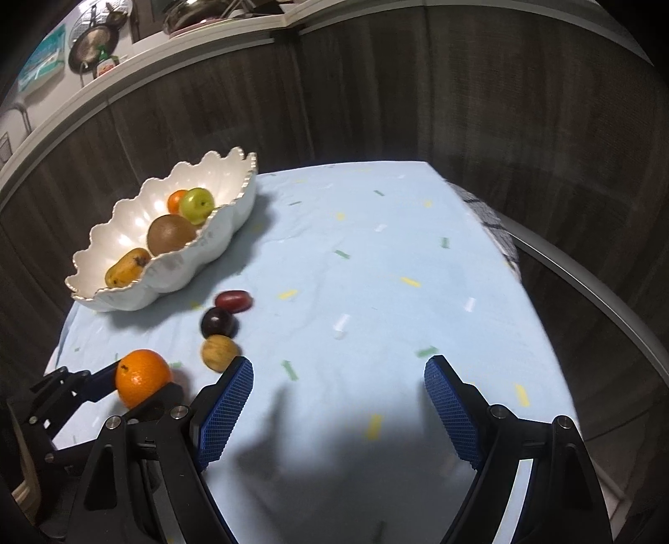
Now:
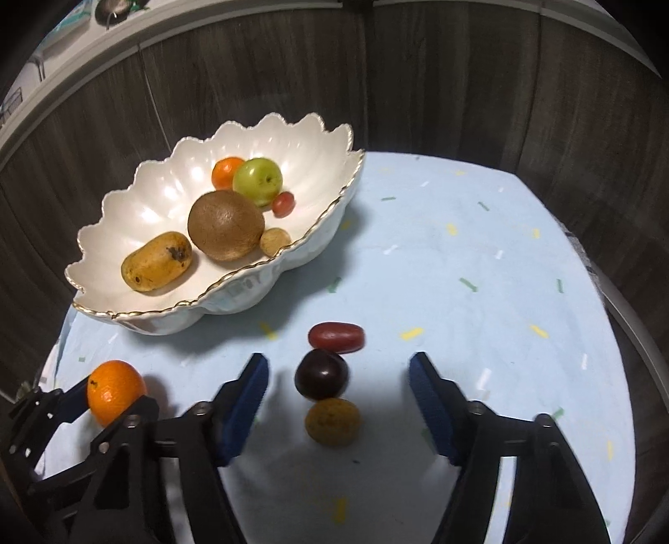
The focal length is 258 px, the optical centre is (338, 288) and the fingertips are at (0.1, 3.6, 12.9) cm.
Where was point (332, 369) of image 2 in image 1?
[221, 317]
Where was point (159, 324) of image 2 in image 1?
[123, 297]
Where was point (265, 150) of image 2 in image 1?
[207, 181]
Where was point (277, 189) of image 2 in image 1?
[209, 210]
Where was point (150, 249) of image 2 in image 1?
[123, 260]
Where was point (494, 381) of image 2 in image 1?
[352, 323]
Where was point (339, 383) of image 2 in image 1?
[227, 327]
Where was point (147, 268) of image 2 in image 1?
[121, 273]
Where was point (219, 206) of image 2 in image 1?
[163, 224]
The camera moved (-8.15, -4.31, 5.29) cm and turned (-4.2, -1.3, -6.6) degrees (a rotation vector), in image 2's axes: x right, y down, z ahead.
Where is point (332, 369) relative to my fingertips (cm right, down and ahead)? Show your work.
Match in image 1: (221, 317)
Lens distortion: too large to triangulate
Depth ~ 12.5 cm
Right of the camera ~ -0.3 cm
Down from the camera ~ 4.1 cm
Offset = (right, down, depth) - fingertips = (-0.3, 4.1, 12.5) - (0.1, 3.6, 12.9) = (-0.4, 0.5, -0.4) cm
Between the fingers? yes
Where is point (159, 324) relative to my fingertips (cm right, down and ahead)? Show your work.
Match in image 1: (123, 297)
Lens distortion: too large to triangulate
Depth ~ 11.0 cm
Right of the camera ~ -9.3 cm
Down from the camera ~ 1.9 cm
Offset = (right, down, depth) - fingertips = (-9.3, 1.9, 11.0) - (0.1, 3.6, 12.9) = (-9.4, -1.7, -1.9) cm
Between the fingers? no
